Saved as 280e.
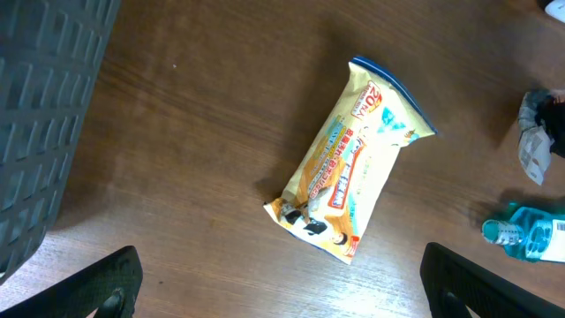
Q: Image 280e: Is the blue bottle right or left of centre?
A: Right.
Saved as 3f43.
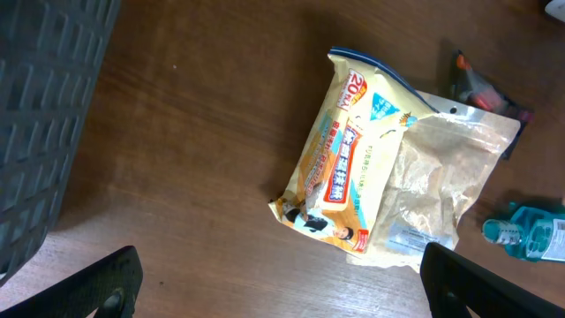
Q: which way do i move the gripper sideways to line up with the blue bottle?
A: Right.
